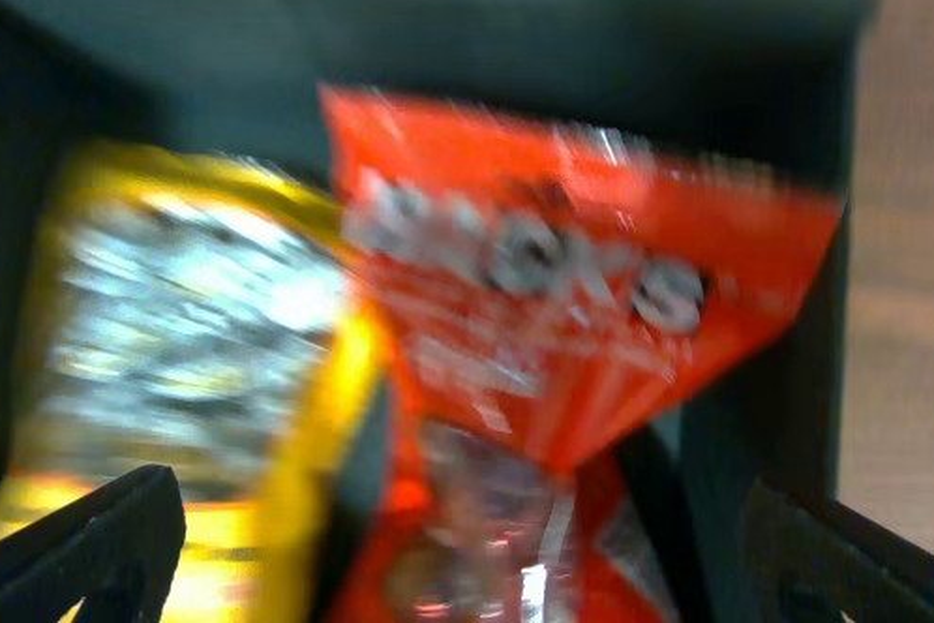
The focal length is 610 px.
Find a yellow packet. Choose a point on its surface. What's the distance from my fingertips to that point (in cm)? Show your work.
Where the fingertips would meet: at (450, 501), depth ≈ 9.5 cm
Yellow packet: at (199, 348), depth ≈ 16.1 cm
Forward = object depth − fingertip depth = 16.1 − 9.5 = 6.6 cm
Right of the fingertips ≈ -6.7 cm
Down from the fingertips ≈ -1.7 cm
Total distance = √(forward² + right² + down²) = √(6.6² + (-6.7)² + (-1.7)²) = 9.6 cm
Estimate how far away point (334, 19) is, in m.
0.140
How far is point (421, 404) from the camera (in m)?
0.146
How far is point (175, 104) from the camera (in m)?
0.192
